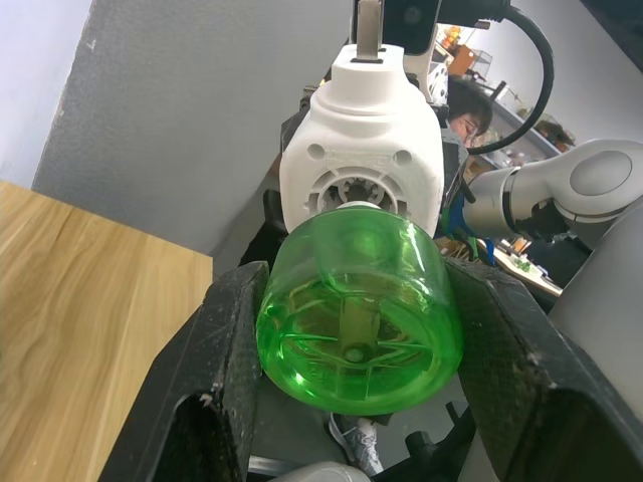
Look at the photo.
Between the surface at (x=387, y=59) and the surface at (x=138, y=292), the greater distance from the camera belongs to the surface at (x=138, y=292).
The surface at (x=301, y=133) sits 113 mm from the camera.
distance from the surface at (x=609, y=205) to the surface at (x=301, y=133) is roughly 271 mm
